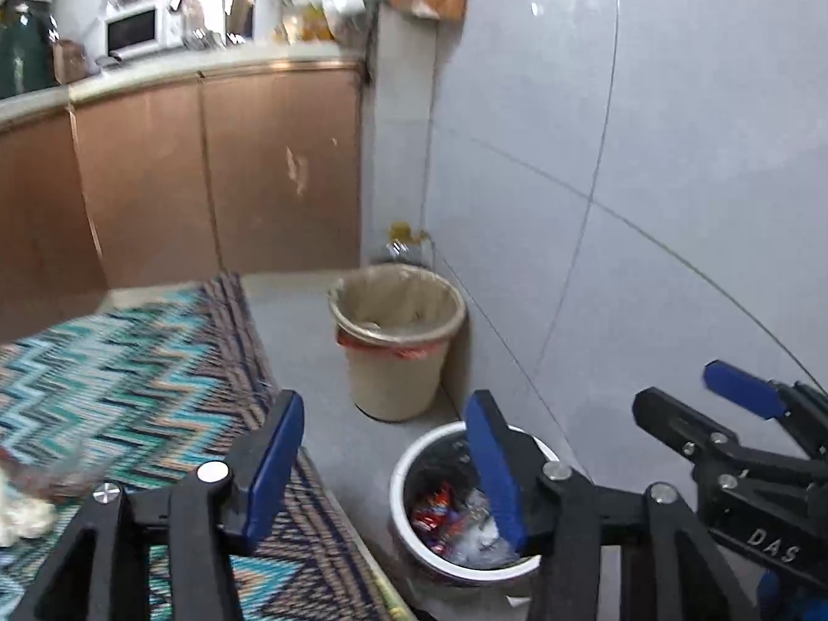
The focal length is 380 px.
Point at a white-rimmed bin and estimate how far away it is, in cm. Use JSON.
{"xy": [404, 475], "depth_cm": 45.5}
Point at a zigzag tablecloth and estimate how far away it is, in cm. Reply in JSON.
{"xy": [130, 376], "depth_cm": 29.9}
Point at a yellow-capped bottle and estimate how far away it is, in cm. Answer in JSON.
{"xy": [405, 239], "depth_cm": 91.4}
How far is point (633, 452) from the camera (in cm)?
33.7
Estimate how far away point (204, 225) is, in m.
1.057
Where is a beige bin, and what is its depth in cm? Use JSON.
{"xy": [397, 343], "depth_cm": 66.8}
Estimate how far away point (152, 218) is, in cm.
99.7
